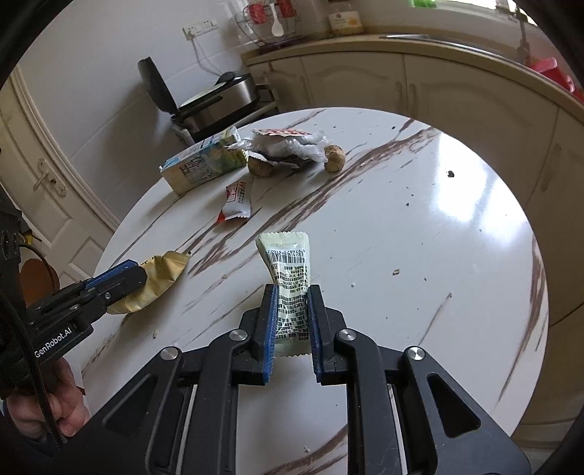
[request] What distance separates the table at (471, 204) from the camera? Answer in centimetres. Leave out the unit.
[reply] 15.5
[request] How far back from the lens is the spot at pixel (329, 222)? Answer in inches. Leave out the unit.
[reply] 7.6
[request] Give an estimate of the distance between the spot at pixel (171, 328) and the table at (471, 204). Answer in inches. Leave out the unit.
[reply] 11.6
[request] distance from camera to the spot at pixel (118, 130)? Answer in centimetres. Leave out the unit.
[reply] 76.0
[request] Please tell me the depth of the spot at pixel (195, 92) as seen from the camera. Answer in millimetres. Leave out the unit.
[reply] 901
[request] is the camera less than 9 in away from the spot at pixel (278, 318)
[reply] Yes
